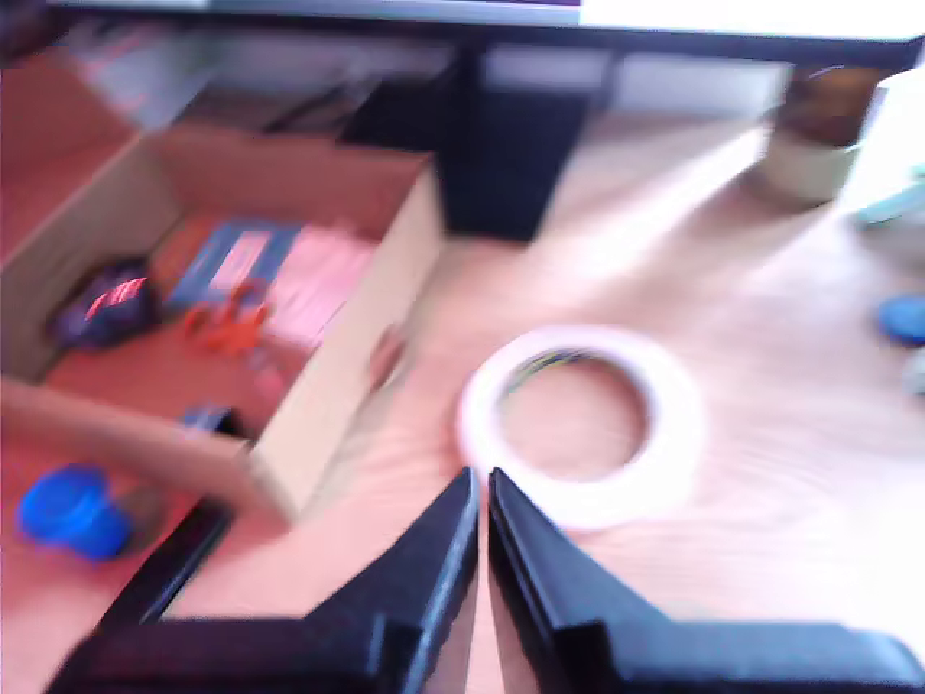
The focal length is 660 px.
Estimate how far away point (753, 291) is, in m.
0.391
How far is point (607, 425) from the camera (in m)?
0.338
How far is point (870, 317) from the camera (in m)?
0.369
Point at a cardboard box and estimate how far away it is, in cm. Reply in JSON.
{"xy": [94, 188], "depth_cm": 40.6}
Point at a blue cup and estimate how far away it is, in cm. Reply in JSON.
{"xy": [65, 509], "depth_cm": 29.0}
